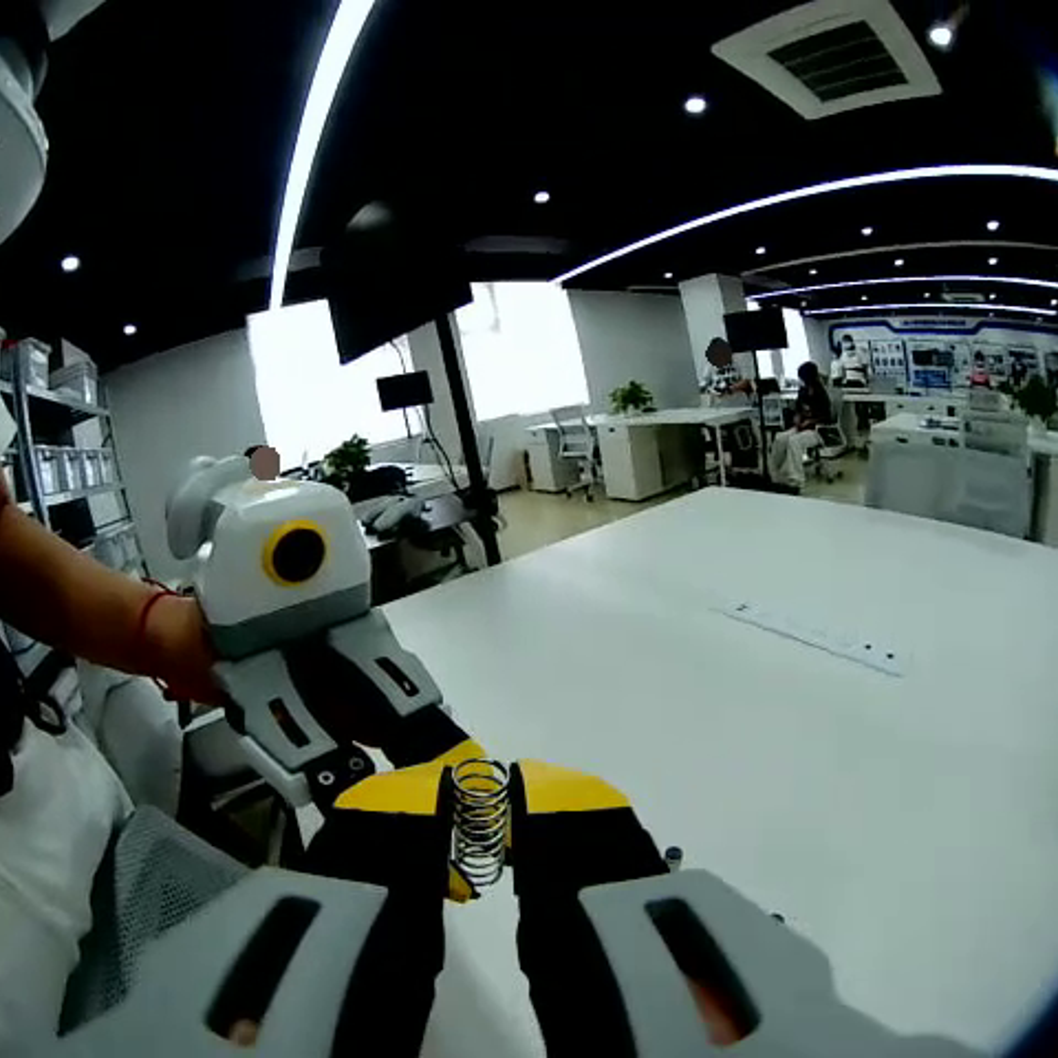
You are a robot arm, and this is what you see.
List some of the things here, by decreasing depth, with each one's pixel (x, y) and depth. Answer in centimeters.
- white office chair: [578, 439], 449.8 cm
- green potted plant: [631, 395], 429.7 cm
- black monitor: [413, 389], 427.6 cm
- white desk: [646, 455], 390.2 cm
- white office chair: [823, 461], 346.2 cm
- green potted plant: [351, 457], 303.7 cm
- black monitor: [748, 331], 300.9 cm
- black monitor: [386, 276], 88.6 cm

